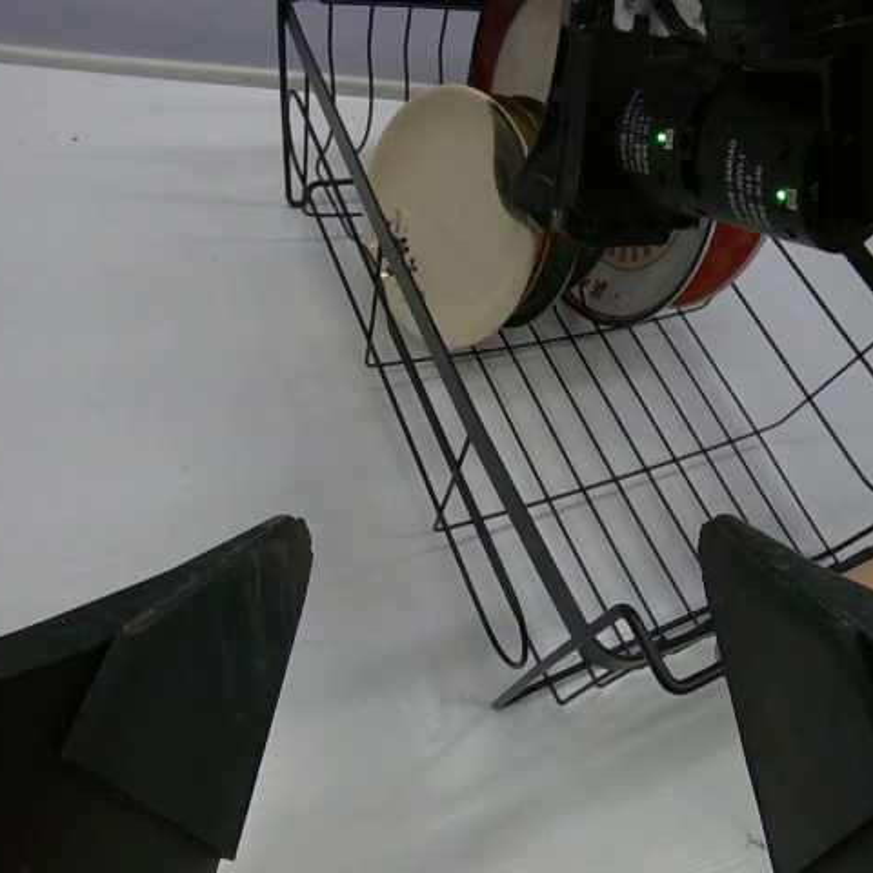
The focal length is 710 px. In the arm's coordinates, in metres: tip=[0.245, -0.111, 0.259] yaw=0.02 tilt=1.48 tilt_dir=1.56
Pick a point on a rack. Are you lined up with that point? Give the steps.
Rack: at (577, 446)
Where the gripper would land if lowered vertically: (363, 747)
Offset right in the picture ≈ 0.121 m
Offset up in the picture ≈ 0.202 m
Picture right, in the arm's axes = (cos(yaw), sin(yaw)) = (cos(0.02), sin(0.02)) = (1.000, 0.020)
Picture up, in the arm's axes = (-sin(yaw), cos(yaw)) = (-0.020, 1.000)
Move = offset right * picture right + offset up * picture up = 0.121 * (1.000, 0.020) + 0.202 * (-0.020, 1.000) = (0.117, 0.204) m
Target = tip + move = (0.245, -0.111) + (0.117, 0.204) = (0.362, 0.093) m
Length of the move = sqrt(0.117^2 + 0.204^2) = 0.235 m
Lined up (within 0.02 m)? 0.235 >= 0.02, so no
